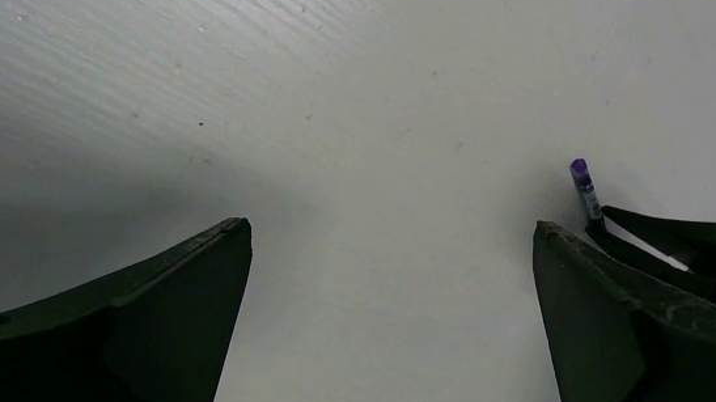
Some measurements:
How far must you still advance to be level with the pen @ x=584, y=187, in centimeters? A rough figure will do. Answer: ~15 centimeters.
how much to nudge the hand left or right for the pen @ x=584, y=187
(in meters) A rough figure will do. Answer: 0.13 meters to the right.
